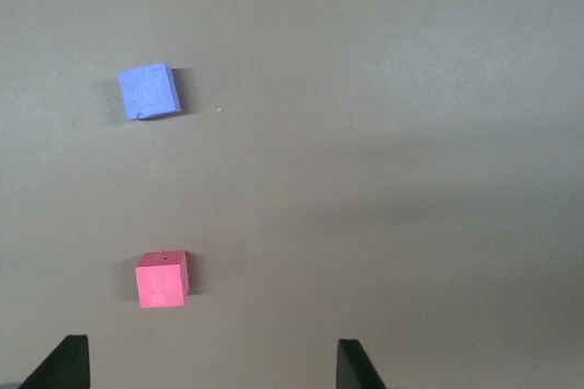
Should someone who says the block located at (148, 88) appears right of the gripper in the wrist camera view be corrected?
Yes

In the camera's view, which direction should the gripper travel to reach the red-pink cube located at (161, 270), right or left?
Left

